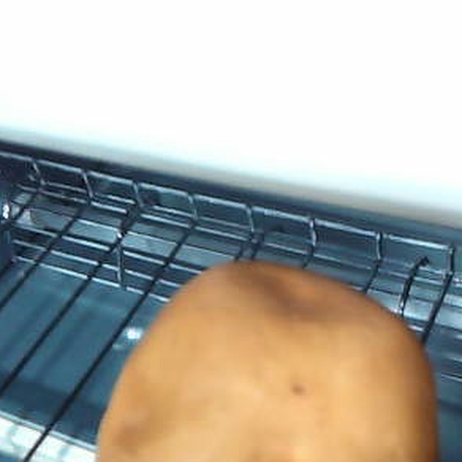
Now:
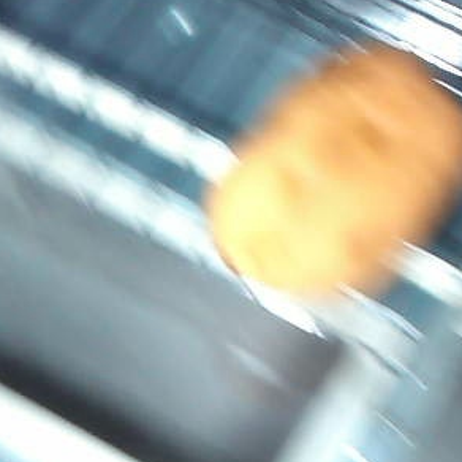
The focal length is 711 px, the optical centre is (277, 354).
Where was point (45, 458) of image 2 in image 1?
out of view
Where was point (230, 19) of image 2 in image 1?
hidden
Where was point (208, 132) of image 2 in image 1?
hidden
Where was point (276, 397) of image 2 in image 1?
out of view
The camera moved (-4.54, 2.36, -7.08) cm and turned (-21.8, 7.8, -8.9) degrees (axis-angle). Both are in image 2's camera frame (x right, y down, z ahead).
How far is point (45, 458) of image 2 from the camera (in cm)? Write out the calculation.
Match in image 1: out of view, so can't triangulate
Depth by eye ~ 26.6 cm
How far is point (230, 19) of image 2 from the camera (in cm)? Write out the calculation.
Match in image 1: hidden, so can't triangulate
Depth by eye ~ 33.1 cm
